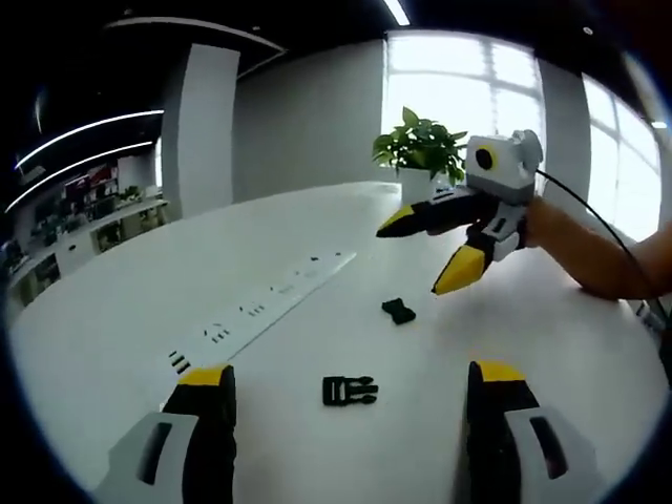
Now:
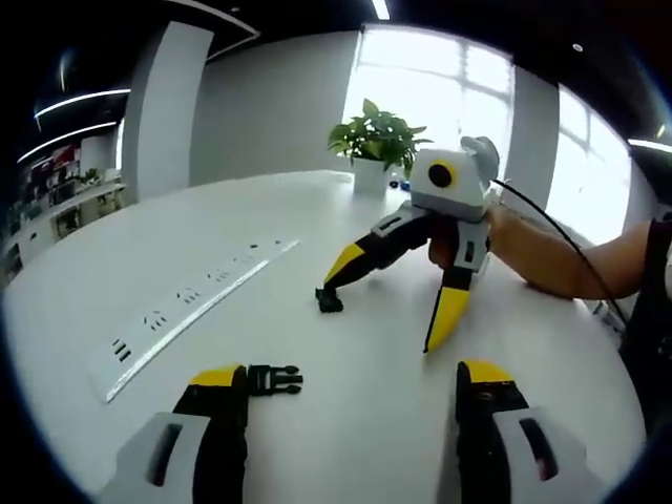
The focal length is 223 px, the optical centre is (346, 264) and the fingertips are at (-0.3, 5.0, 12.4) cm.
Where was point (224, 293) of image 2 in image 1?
[290, 305]
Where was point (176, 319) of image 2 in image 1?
[241, 332]
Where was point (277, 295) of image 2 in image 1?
[346, 307]
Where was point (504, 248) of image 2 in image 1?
[551, 243]
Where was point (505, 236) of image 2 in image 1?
[553, 232]
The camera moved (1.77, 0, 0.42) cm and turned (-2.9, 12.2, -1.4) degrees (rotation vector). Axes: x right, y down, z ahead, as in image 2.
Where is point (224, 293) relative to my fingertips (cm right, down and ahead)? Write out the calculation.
Match in image 1: (290, 305)
Lens distortion: too large to triangulate
Estimated depth ≈ 18.1 cm
Right of the camera ≈ -11.2 cm
Down from the camera ≈ 2.6 cm
Offset = (right, down, depth) - fingertips = (-11.2, 2.6, 18.1) - (-0.3, 5.0, 12.4) = (-10.9, -2.4, 5.7) cm
Is that point where the fingertips would close? no
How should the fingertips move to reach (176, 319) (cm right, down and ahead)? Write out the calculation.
Match in image 1: (241, 332)
Lens distortion: too large to triangulate
Estimated depth ≈ 13.8 cm
Right of the camera ≈ -13.7 cm
Down from the camera ≈ 4.5 cm
Offset = (right, down, depth) - fingertips = (-13.7, 4.5, 13.8) - (-0.3, 5.0, 12.4) = (-13.4, -0.5, 1.4) cm
Is that point where the fingertips would close? no
